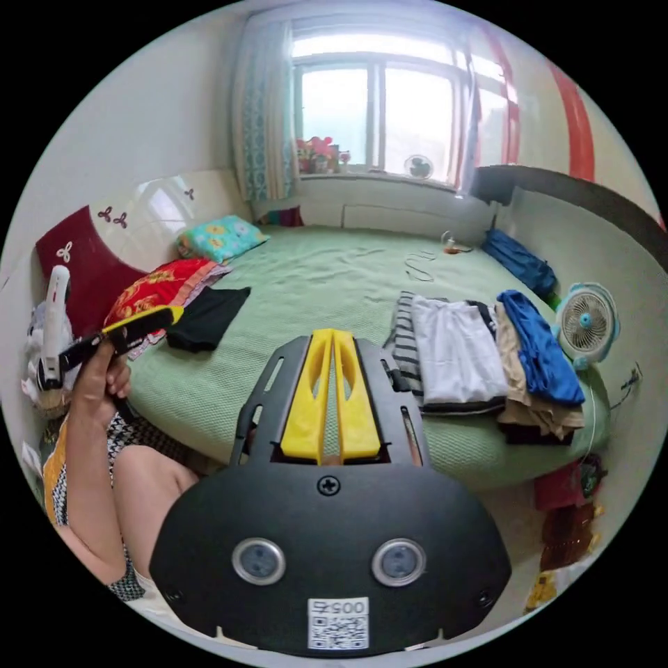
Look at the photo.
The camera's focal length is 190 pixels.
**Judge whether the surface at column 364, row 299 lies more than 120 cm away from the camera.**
no

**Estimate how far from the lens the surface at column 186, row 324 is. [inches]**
19.4 in

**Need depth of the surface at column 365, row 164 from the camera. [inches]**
45.7 in

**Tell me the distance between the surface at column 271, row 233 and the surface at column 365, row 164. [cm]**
93.1 cm

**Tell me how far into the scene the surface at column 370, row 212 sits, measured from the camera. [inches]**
50.4 in

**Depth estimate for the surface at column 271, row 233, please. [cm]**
126.1 cm

